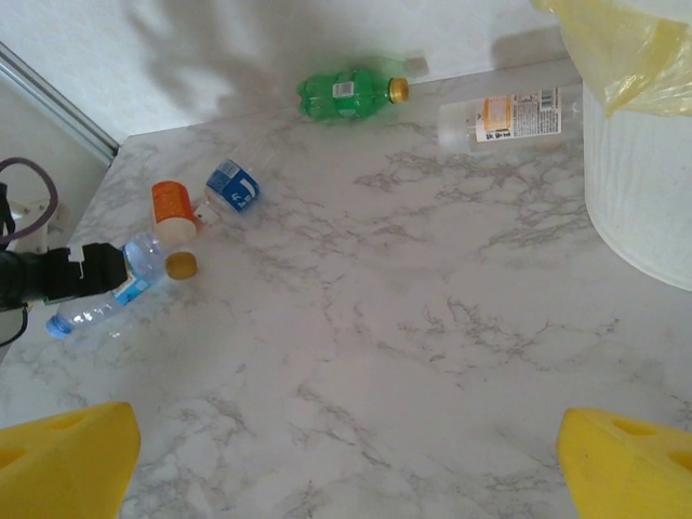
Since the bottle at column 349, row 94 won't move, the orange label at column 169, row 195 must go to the right in the image to meet it.
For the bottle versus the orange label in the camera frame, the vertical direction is up.
